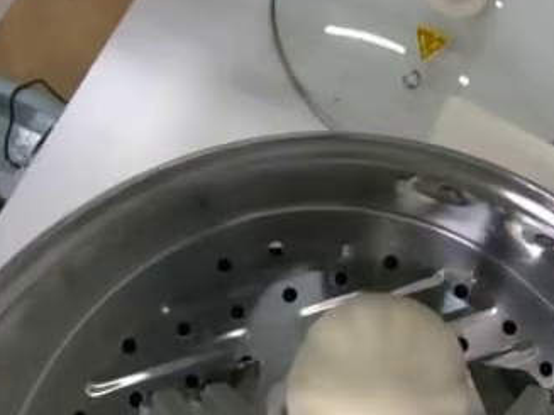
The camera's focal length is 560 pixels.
Q1. In this image, which is closer: the surface at [116, 192] or the perforated floor located at [217, 317]? Tell me briefly.
A1. Closer: the surface at [116, 192]

Q2. Distance of the surface at [129, 300] from camera < 20 cm?
A2. No.

Q3. camera to the surface at [36, 273] distance pls
Give it in cm. A rough figure will do. Tell me briefly.
A3. Approximately 19 cm.

